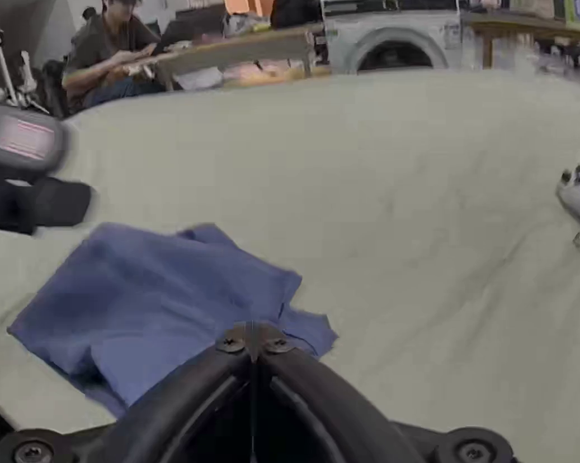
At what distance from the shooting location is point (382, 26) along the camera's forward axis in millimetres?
1107

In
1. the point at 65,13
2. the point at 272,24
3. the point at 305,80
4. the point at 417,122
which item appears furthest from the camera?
the point at 65,13

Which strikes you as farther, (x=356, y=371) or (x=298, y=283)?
(x=298, y=283)

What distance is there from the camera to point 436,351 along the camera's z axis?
201mm

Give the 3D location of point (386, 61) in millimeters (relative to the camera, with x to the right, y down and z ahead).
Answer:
(448, -730, 1228)

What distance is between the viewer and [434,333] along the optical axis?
0.694ft

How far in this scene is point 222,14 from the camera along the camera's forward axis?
1.445m

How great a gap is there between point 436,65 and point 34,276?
1.498 m

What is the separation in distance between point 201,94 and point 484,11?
127.9 centimetres

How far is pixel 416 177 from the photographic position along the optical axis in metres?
0.376

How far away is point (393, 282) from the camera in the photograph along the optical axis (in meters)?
0.256

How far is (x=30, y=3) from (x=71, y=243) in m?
5.953

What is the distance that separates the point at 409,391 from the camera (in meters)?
0.182

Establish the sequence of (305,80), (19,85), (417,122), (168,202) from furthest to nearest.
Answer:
1. (19,85)
2. (305,80)
3. (417,122)
4. (168,202)

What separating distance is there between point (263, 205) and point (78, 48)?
5.427ft

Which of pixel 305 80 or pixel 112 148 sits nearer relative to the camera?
pixel 112 148

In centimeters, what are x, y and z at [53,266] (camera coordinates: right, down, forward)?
(-28.1, 5.2, 31.2)

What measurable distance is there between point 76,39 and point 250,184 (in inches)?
65.00

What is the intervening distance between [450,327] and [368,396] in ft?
0.262

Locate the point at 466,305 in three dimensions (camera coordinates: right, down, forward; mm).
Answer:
(138, 61, 224)

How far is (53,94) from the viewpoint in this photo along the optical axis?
3612mm

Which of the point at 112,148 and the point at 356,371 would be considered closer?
the point at 356,371

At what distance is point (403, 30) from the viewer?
1.097m
